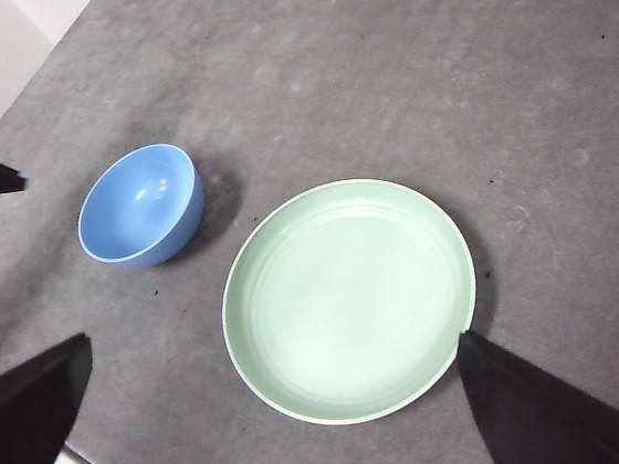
Q1. How far are you from the bowl at (144, 208)? Measure from the fingertips.
A1. 17.4 inches

Q2. Straight-line distance, gripper fingertips to the plate at (349, 291)?
A2. 11.2 inches

